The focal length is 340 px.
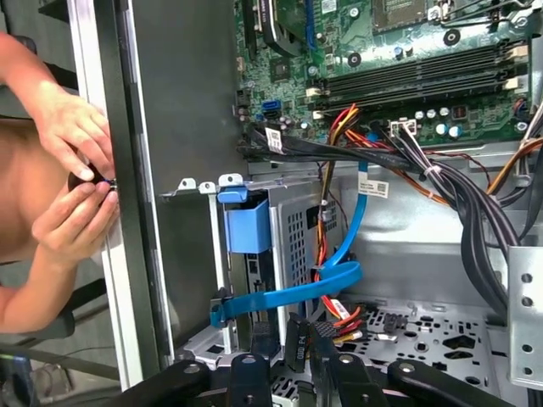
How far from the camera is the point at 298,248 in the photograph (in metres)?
0.234

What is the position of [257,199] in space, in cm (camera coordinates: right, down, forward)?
(-0.7, -0.5, 21.0)

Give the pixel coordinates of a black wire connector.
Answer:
(294,342)

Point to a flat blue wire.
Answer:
(288, 294)

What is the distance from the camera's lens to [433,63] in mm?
258

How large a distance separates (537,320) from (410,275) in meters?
0.179

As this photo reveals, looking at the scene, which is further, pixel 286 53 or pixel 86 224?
pixel 86 224

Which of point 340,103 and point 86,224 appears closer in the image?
point 340,103

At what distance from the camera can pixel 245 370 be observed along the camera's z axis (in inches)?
4.04

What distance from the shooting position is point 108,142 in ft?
1.453

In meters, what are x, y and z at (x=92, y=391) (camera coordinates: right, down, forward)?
(-0.397, 0.415, 0.749)

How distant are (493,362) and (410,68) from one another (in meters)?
0.220

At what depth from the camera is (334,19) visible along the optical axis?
0.295 m

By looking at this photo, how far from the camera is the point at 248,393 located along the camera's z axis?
8.9 cm

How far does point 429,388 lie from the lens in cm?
9.5

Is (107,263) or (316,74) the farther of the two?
(107,263)

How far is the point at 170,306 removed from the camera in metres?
0.230

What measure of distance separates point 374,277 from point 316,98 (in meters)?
0.179

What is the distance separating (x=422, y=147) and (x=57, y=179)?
0.706 metres
